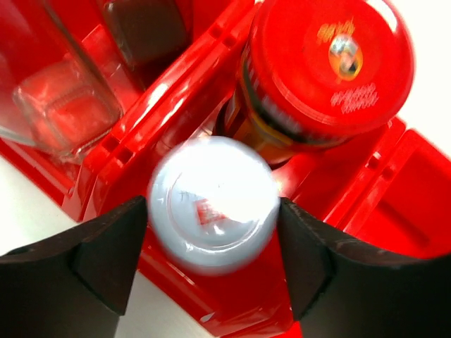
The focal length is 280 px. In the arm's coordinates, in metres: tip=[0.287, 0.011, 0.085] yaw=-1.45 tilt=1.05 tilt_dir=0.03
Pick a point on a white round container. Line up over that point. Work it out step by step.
White round container: at (213, 204)
Where the gripper would land: (210, 202)
Offset right in the image ~ -0.001 m
Offset up in the image ~ -0.002 m
Image right, in the arm's axes = (cos(yaw), sin(yaw)) = (cos(-1.45), sin(-1.45)) = (0.121, -0.993)
Image up, in the arm's axes = (-sin(yaw), cos(yaw)) = (0.993, 0.121)
Move = offset right * image right + offset up * image up = -0.001 * (0.121, -0.993) + (-0.002) * (0.993, 0.121) = (-0.002, 0.001) m
Goal = tip + move = (0.287, 0.011) + (-0.002, 0.001) = (0.285, 0.012) m
Length of the move = sqrt((-0.002)**2 + 0.001**2) = 0.002 m
Already lined up (within 0.02 m)? 0.002 < 0.02, so yes
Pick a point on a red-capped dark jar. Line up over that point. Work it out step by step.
Red-capped dark jar: at (328, 63)
Where the gripper would land: (210, 202)
Offset right in the image ~ 0.036 m
Offset up in the image ~ 0.047 m
Image right, in the arm's axes = (cos(yaw), sin(yaw)) = (cos(-1.45), sin(-1.45)) = (0.121, -0.993)
Image up, in the arm's axes = (-sin(yaw), cos(yaw)) = (0.993, 0.121)
Move = offset right * image right + offset up * image up = 0.036 * (0.121, -0.993) + 0.047 * (0.993, 0.121) = (0.051, -0.030) m
Goal = tip + move = (0.287, 0.011) + (0.051, -0.030) = (0.338, -0.019) m
Length of the move = sqrt(0.051**2 + (-0.030)**2) = 0.059 m
Already lined up (within 0.02 m)? 0.059 >= 0.02, so no
